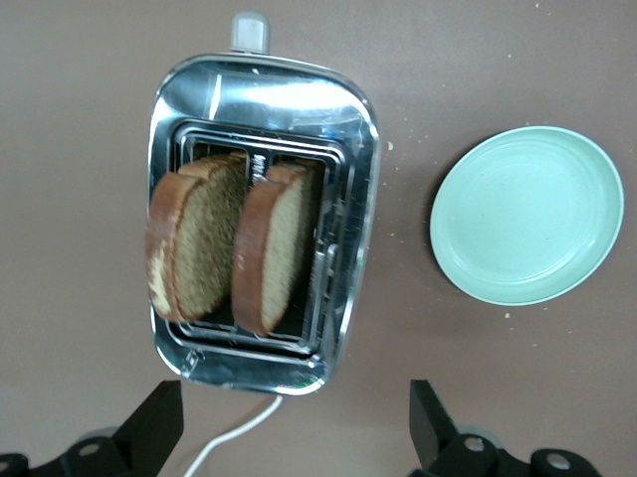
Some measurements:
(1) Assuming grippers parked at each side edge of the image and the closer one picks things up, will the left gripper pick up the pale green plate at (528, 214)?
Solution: no
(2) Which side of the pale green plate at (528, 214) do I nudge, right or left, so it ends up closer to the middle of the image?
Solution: right
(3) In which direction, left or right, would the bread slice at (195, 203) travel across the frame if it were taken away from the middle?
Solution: left
